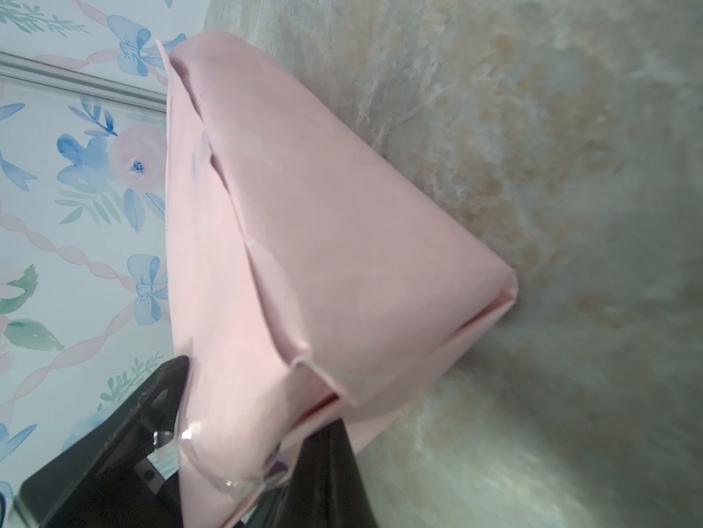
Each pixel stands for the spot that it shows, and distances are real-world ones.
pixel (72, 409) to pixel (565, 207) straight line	77.7 centimeters
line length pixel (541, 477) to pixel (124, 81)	83.5 centimeters
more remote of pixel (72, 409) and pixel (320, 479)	pixel (72, 409)
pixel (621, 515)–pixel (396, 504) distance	8.5 centimeters
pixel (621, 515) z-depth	7.9 centimeters
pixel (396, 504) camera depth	13.6 centimeters
